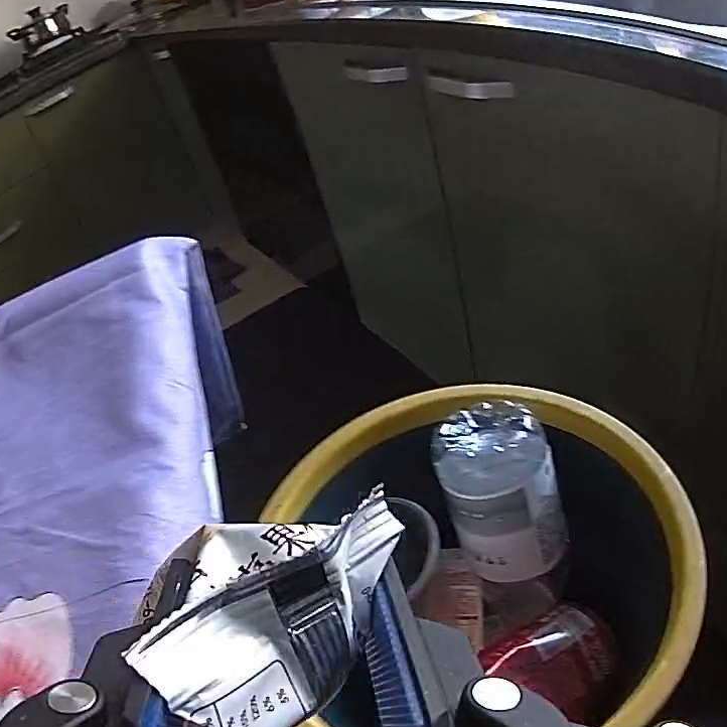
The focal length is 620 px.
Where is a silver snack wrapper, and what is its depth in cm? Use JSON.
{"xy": [269, 627], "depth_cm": 10.2}
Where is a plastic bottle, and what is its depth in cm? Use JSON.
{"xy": [492, 454], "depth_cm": 31.8}
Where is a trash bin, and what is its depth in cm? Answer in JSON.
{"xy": [638, 573], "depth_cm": 28.7}
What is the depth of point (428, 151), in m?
0.745
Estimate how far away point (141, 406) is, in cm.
36.8
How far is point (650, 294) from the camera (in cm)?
53.1
